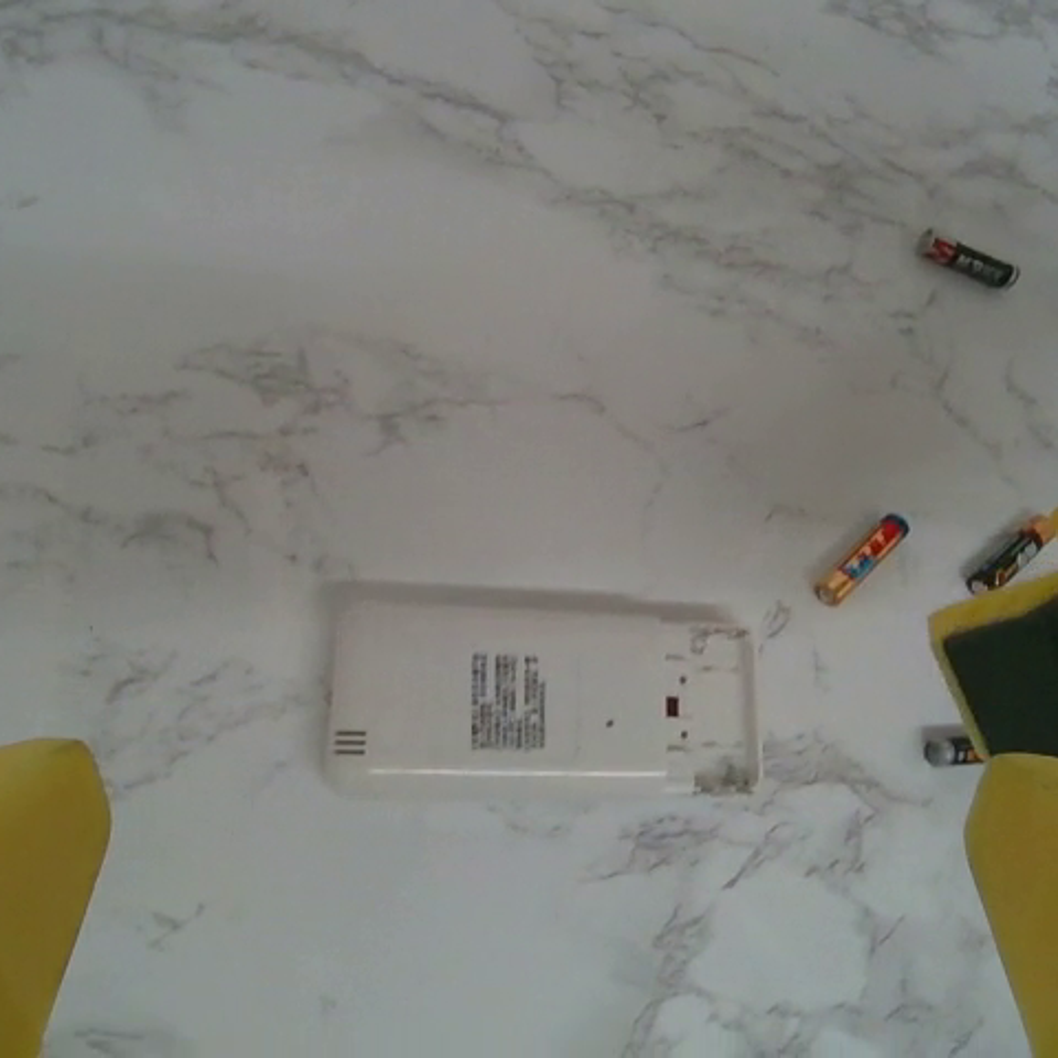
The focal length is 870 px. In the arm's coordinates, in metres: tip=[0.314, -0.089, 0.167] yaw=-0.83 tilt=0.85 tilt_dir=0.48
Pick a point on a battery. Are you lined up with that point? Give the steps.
Battery: at (889, 534)
Spot straight below the gripper: (385, 789)
Offset right in the picture ≈ 0.167 m
Offset up in the picture ≈ 0.086 m
Picture right, in the arm's axes = (cos(yaw), sin(yaw)) = (cos(-0.83), sin(-0.83)) = (0.675, -0.738)
Picture up, in the arm's axes = (-sin(yaw), cos(yaw)) = (0.738, 0.675)
Move = offset right × picture right + offset up × picture up = 0.167 × (0.675, -0.738) + 0.086 × (0.738, 0.675) = (0.176, -0.065) m
New position = tip + move = (0.314, -0.089) + (0.176, -0.065) = (0.490, -0.154) m
Length of the move = √(0.176² + (-0.065)²) = 0.188 m
Lined up (within 0.02 m)? 0.188 ≥ 0.02, so no
